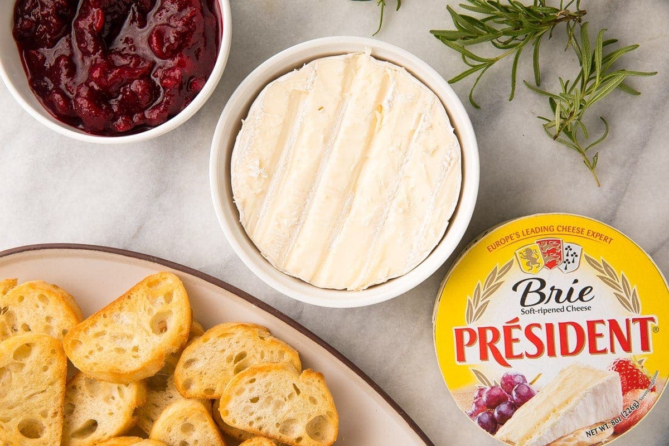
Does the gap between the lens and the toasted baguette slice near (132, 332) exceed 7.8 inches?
yes
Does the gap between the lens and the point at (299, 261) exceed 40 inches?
no
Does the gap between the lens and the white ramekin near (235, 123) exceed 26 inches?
no
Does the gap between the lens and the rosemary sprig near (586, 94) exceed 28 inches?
no
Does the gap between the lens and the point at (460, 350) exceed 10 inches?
yes
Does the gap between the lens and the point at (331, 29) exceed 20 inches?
no
